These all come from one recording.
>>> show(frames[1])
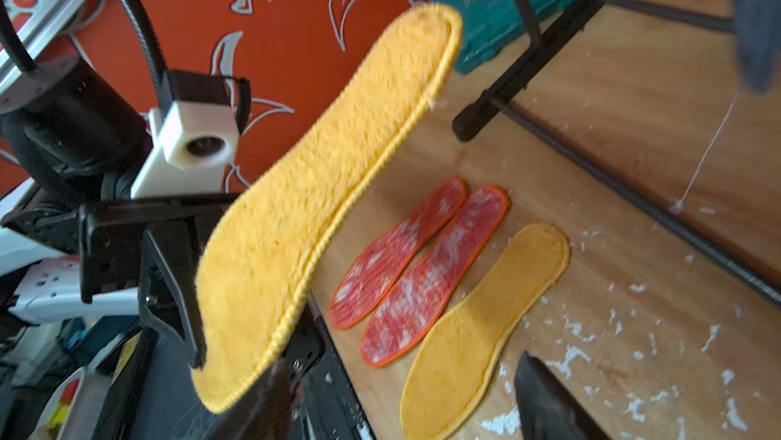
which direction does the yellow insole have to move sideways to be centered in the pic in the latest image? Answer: Right.
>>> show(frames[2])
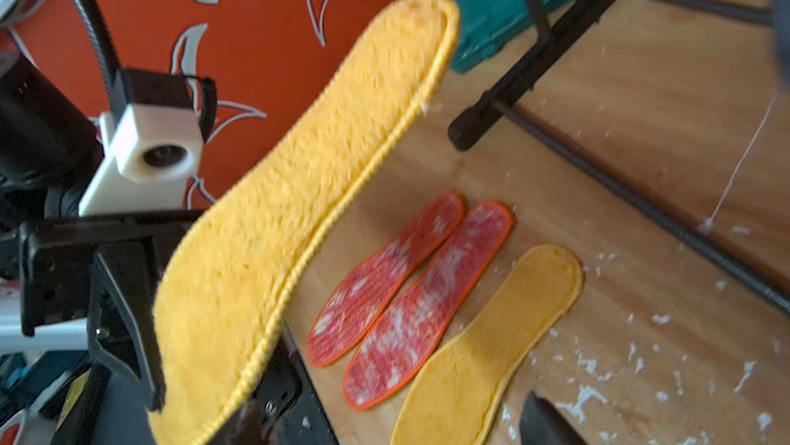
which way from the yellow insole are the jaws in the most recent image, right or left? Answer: Right.
